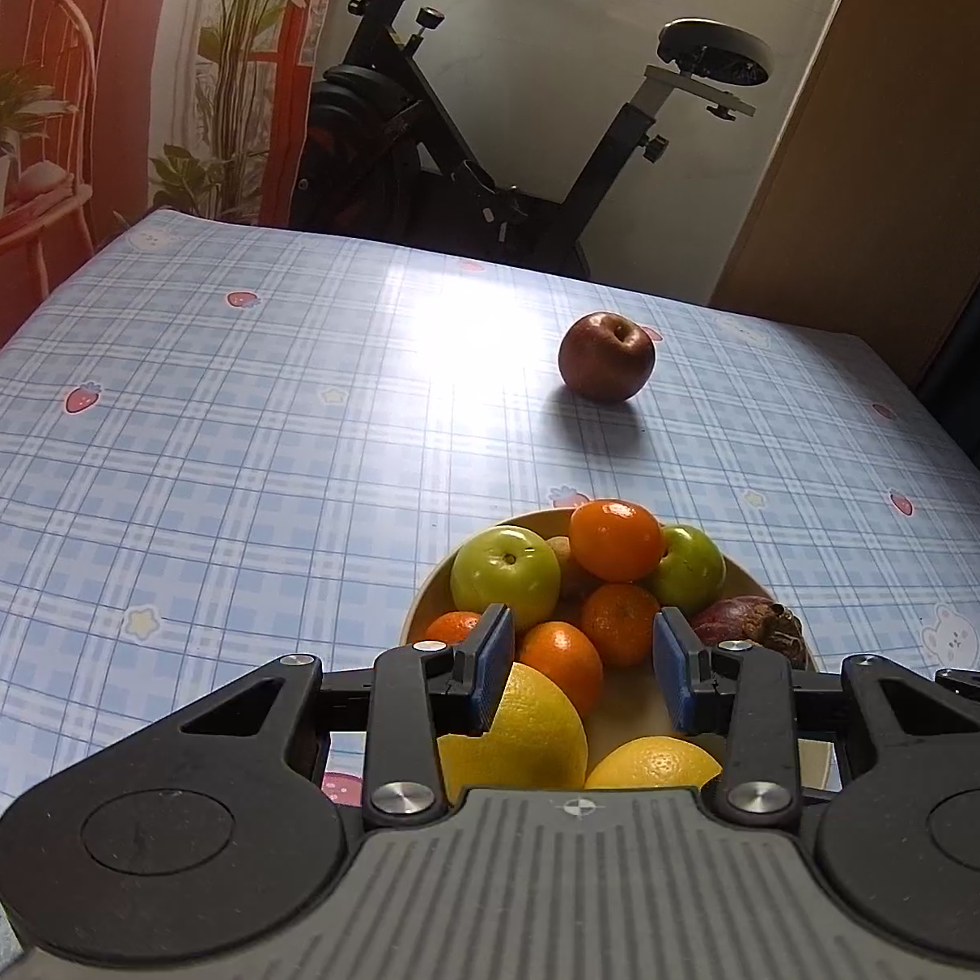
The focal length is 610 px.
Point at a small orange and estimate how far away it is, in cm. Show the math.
Location: (617, 540)
Opposite edges: (570, 540), (664, 540)
Apparent size = 664 − 570 = 94 px
Real size ≈ 4.3 cm
Depth = focal length × real size ÷ apparent size = 610 × 4.3 ÷ 94 = 27.9 cm
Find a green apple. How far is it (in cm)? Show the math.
Location: (505, 565)
Opposite edges: (455, 555), (558, 592)
Apparent size = √((558 − 455)² + (592 − 555)²) = 109 px
Real size ≈ 4.6 cm
Depth = focal length × real size ÷ apparent size = 610 × 4.6 ÷ 109 = 25.7 cm
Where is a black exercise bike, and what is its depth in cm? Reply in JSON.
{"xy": [361, 181], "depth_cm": 109.6}
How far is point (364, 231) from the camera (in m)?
1.17
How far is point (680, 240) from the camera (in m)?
1.34
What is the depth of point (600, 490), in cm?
36.7
